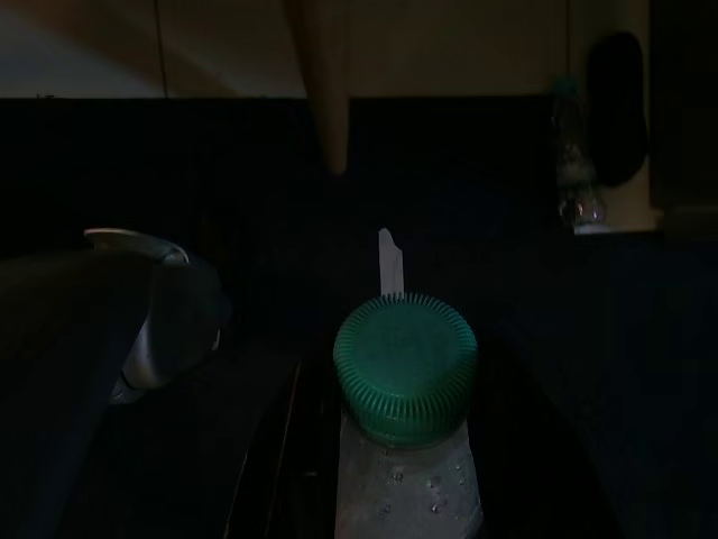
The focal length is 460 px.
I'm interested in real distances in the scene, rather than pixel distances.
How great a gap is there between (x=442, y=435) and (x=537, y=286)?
562 millimetres

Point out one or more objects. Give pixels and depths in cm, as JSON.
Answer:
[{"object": "green-capped bottle", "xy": [405, 382], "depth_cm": 7.6}]

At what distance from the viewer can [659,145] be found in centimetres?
58.0

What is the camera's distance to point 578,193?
594 mm

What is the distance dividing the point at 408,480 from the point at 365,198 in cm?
50.4

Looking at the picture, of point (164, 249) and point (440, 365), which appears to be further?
point (164, 249)

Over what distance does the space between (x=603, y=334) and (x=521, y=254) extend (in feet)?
0.56

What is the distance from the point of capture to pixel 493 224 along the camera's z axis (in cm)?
59.8

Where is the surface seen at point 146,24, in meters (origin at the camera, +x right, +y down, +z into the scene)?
(-0.259, -0.299, 0.555)

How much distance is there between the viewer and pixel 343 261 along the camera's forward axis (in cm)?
58.9

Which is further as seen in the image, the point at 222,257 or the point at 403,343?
the point at 222,257

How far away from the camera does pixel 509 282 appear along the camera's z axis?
1.933 feet

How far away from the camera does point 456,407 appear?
7.9 centimetres

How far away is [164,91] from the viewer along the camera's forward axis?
1.861 feet

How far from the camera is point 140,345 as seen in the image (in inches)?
8.80

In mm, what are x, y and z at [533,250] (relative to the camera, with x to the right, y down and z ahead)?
(234, -19, 590)

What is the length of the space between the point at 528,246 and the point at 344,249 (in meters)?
0.24

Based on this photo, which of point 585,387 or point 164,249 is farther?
point 585,387
